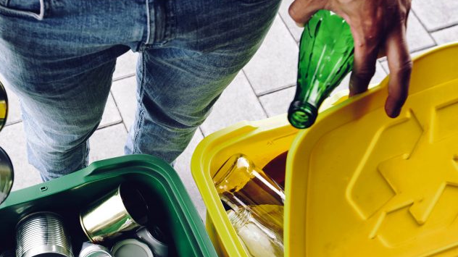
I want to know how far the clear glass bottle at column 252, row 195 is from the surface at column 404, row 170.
My estimate is 23 centimetres.
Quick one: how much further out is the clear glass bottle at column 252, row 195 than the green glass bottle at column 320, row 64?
It's 19 centimetres deeper.
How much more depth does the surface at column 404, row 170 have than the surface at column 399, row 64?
by 15 centimetres
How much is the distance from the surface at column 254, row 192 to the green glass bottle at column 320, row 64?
Looks like 25 centimetres.
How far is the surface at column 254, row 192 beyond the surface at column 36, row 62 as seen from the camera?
Approximately 25 centimetres.
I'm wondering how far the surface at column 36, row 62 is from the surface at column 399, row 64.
I get 38 centimetres.
